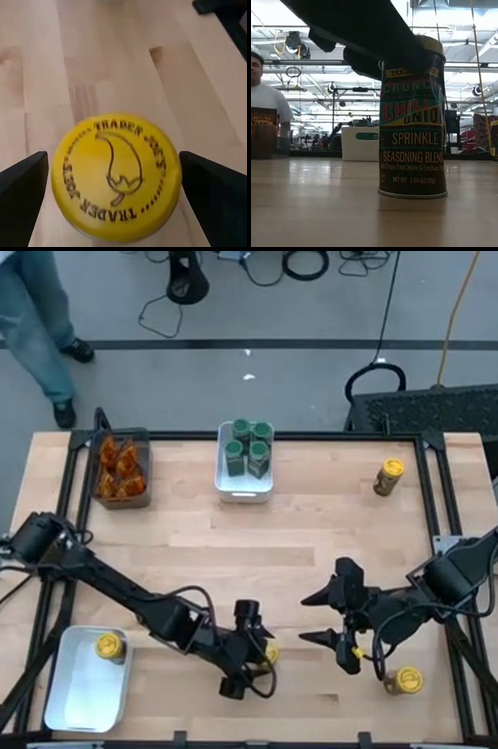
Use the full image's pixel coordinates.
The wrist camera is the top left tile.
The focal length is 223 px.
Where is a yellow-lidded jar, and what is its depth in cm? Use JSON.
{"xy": [115, 176], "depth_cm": 7.7}
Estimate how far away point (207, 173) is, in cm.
8.3
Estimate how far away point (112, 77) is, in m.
0.233
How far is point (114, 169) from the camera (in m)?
0.078
